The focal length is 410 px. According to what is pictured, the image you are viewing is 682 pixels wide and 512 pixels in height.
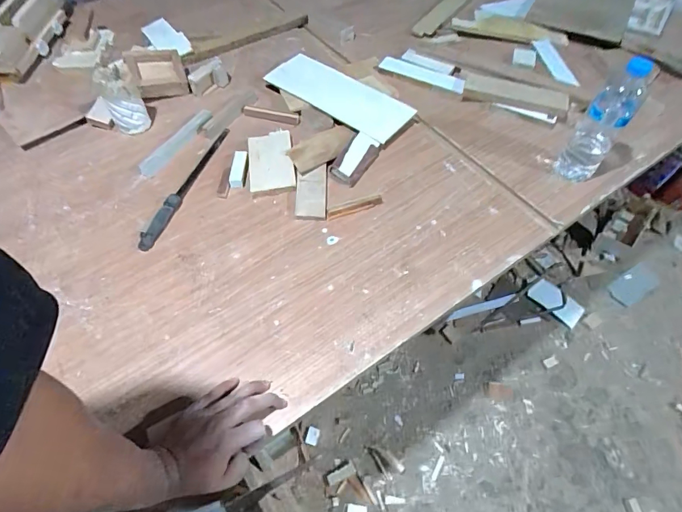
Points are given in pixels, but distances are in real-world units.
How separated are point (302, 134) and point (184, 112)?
25.6 centimetres

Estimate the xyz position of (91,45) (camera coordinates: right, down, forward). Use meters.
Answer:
(-0.608, -0.512, 0.999)

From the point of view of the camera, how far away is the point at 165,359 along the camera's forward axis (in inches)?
22.21

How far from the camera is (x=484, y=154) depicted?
2.611 feet

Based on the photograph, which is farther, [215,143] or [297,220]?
[215,143]

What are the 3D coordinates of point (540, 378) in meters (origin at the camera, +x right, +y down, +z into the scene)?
(0.632, 0.389, 1.299)

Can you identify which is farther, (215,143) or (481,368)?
(481,368)

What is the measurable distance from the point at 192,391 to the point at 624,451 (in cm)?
126.9

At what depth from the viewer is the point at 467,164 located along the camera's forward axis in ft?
2.563

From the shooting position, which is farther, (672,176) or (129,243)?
(672,176)

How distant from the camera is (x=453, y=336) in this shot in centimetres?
136.3

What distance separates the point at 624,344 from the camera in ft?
4.504

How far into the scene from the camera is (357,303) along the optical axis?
2.005 feet

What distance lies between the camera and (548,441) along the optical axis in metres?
1.196

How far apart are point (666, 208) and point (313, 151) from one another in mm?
1621

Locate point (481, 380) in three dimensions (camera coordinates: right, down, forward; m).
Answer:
(0.446, 0.392, 1.296)

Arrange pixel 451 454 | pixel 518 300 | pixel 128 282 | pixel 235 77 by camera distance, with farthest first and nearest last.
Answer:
pixel 518 300 → pixel 451 454 → pixel 235 77 → pixel 128 282

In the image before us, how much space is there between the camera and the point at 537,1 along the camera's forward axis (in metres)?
1.032

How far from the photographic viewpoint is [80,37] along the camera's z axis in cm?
99.1

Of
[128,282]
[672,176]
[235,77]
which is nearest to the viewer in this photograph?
[128,282]

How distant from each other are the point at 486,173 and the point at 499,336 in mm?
777

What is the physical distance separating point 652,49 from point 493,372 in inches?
37.20

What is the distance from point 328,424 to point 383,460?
0.606 feet
